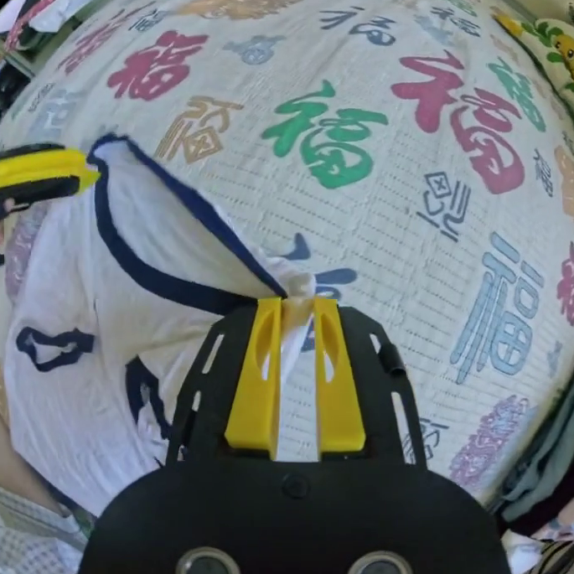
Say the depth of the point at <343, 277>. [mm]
About 180 millimeters.
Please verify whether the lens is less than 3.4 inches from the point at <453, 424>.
No
